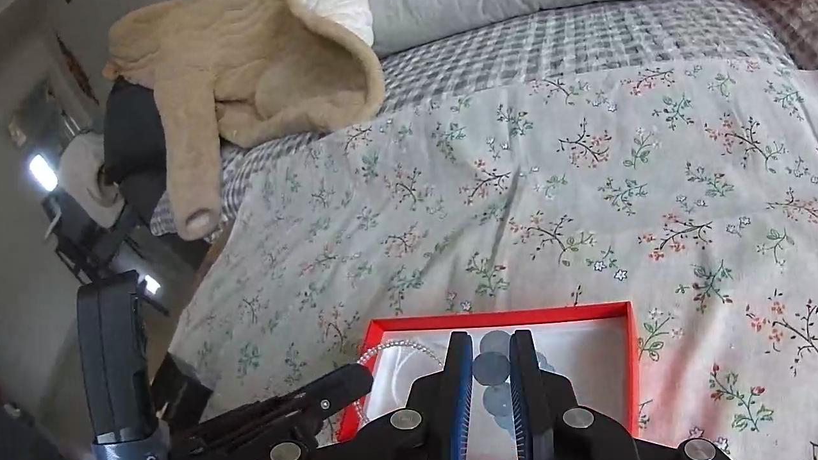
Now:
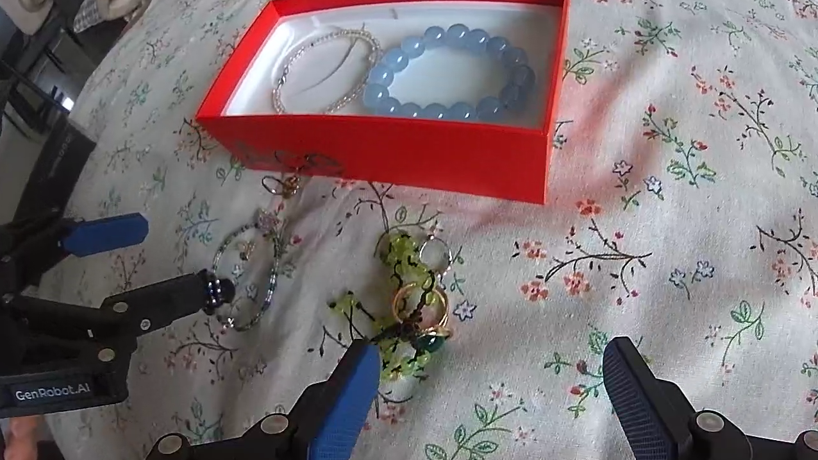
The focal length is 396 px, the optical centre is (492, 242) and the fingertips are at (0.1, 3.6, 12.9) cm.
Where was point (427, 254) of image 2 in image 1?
out of view
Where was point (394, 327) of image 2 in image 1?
out of view
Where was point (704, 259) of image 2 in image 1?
out of view
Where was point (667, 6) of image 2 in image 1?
[716, 238]
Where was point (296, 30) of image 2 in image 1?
[402, 348]
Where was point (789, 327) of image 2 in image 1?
out of view
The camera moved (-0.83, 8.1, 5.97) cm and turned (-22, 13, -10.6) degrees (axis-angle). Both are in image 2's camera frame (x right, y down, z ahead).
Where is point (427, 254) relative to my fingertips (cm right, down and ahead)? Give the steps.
Match in image 1: out of view, so can't triangulate
Depth ≈ 17.6 cm
Right of the camera = (x - centre x) × depth / focal length = (427 - 492) × 17.6 / 396 = -2.9 cm
Down from the camera = (y - centre y) × depth / focal length = (254 - 242) × 17.6 / 396 = 0.5 cm
Offset = (right, down, depth) - fingertips = (-2.9, 0.5, 17.6) - (0.1, 3.6, 12.9) = (-3.0, -3.1, 4.7) cm
Would closing now pinch that exact spot? no
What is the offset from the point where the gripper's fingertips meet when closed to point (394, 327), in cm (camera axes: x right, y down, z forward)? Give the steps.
Match in image 1: out of view, so can't triangulate
Depth ≈ 15.0 cm
Right of the camera = (x - centre x) × depth / focal length = (394 - 492) × 15.0 / 396 = -3.7 cm
Down from the camera = (y - centre y) × depth / focal length = (327 - 242) × 15.0 / 396 = 3.2 cm
Offset = (right, down, depth) - fingertips = (-3.7, 3.2, 15.0) - (0.1, 3.6, 12.9) = (-3.8, -0.4, 2.1) cm
Would closing now pinch that exact spot? no
